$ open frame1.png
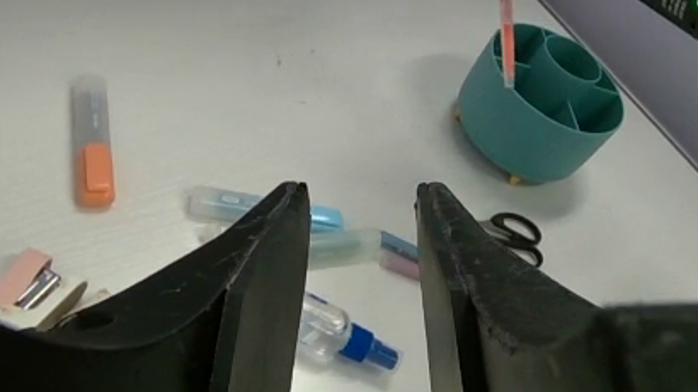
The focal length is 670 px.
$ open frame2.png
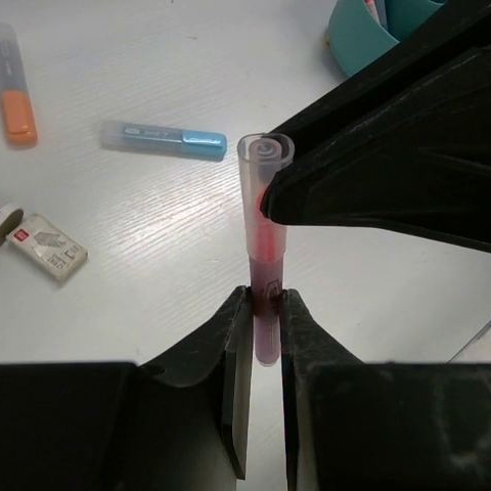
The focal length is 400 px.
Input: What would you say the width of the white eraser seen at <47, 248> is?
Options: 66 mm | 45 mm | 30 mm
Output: 30 mm
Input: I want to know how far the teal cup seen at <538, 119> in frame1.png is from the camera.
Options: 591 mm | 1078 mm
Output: 591 mm
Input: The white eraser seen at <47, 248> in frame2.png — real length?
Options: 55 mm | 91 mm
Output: 55 mm
